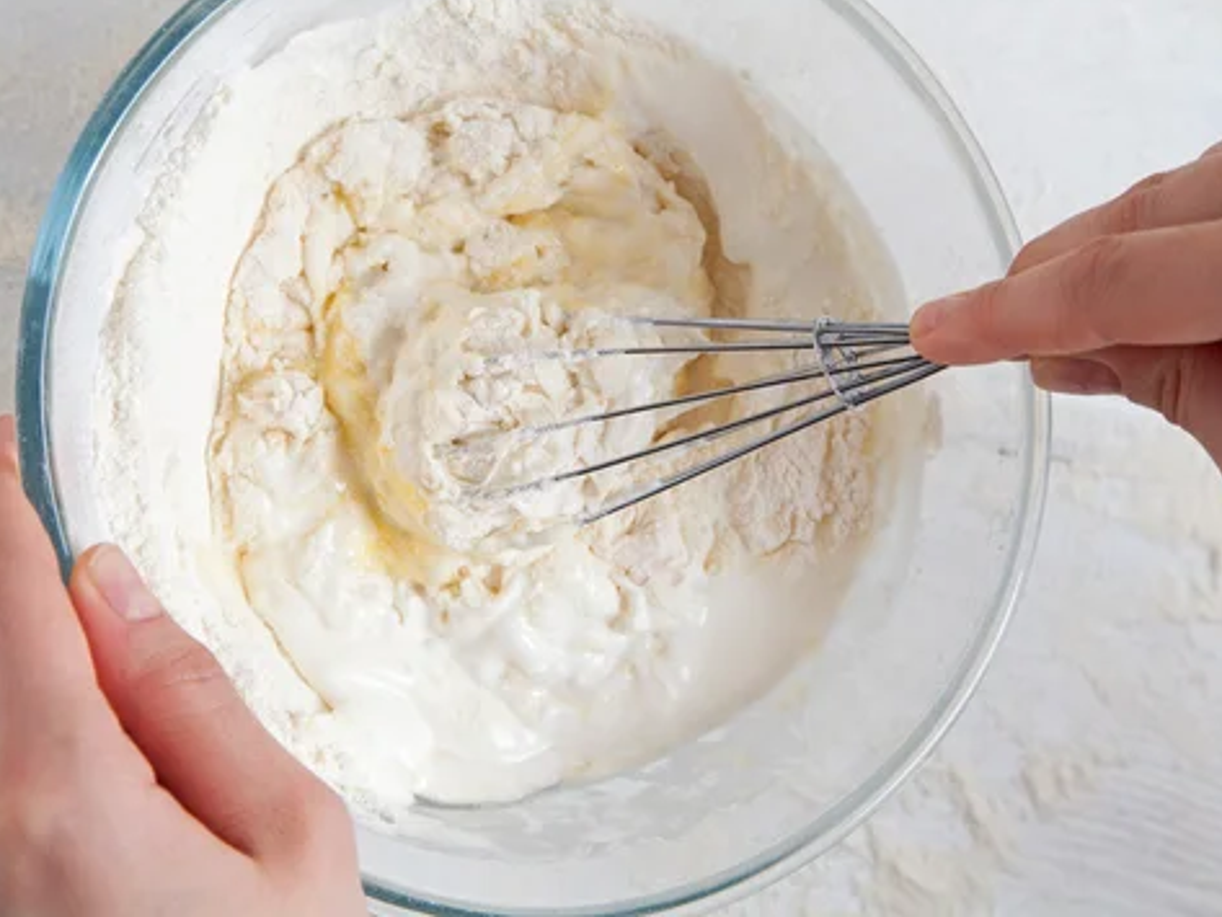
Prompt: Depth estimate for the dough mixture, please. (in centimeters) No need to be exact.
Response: 41 centimetres

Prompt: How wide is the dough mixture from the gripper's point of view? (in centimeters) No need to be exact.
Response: 17 centimetres

